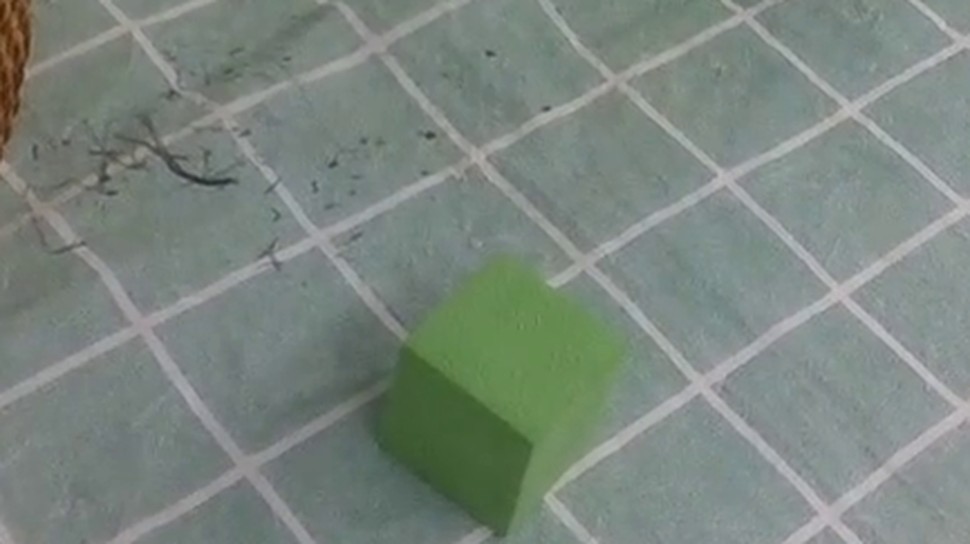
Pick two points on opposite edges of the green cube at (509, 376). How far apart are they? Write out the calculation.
Actual size: about 5.1 cm
Edge pixels: (427, 483), (573, 295)
Size in the image = sqrt((573 - 427)^2 + (483 - 295)^2) = 238 px
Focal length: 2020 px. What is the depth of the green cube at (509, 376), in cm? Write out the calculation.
Depth = focal length * actual size / size in the image = 2020 * 5.1 / 238 = 43.3 cm
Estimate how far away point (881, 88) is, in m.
0.56
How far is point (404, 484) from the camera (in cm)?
43.5
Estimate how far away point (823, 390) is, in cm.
48.0
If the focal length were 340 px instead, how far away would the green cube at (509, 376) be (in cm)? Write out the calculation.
Depth = focal length * actual size / size in the image = 340 * 5.1 / 238 = 7.3 cm
